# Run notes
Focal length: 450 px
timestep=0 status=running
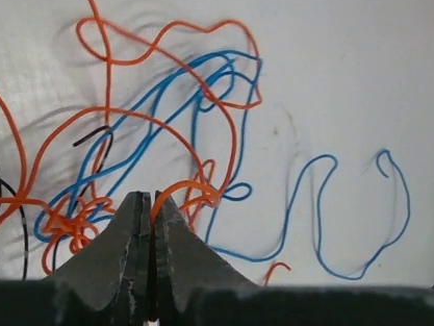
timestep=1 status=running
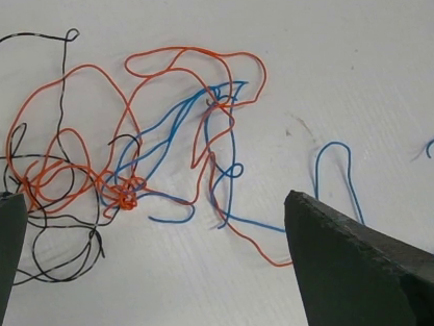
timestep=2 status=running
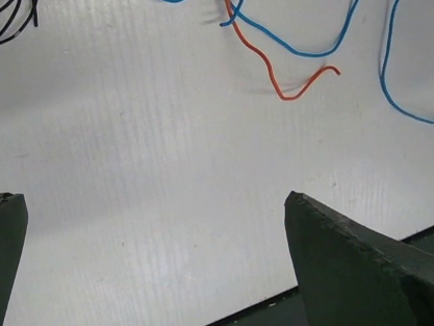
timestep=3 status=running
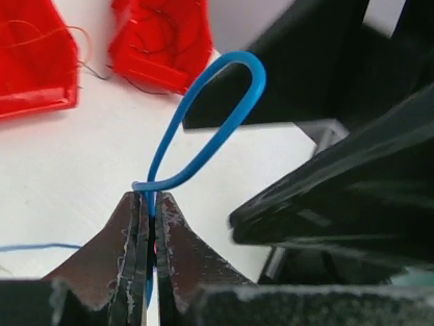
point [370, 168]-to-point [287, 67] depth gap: 6.7cm
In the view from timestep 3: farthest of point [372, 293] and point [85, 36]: point [85, 36]
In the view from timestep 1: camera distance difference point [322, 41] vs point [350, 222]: 28.0cm
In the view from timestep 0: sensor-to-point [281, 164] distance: 29.1cm
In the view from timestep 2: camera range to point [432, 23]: 30.0cm
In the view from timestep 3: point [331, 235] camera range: 15.4cm
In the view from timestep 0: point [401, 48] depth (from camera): 38.5cm
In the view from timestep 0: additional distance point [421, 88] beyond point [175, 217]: 30.7cm
